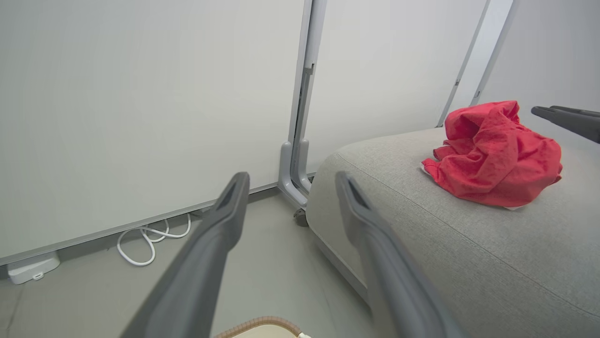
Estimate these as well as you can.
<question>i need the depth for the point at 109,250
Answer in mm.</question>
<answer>Maybe 609 millimeters.</answer>
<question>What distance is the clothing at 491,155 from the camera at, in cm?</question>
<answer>The clothing at 491,155 sits about 33.4 centimeters away.</answer>
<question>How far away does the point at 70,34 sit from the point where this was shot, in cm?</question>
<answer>I'd say 38.1 centimeters.</answer>
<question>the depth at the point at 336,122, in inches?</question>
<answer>The point at 336,122 sits about 36.0 inches away.</answer>
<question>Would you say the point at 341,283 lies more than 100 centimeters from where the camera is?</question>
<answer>No.</answer>
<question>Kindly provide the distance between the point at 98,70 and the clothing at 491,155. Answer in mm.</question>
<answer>Around 709 millimeters.</answer>
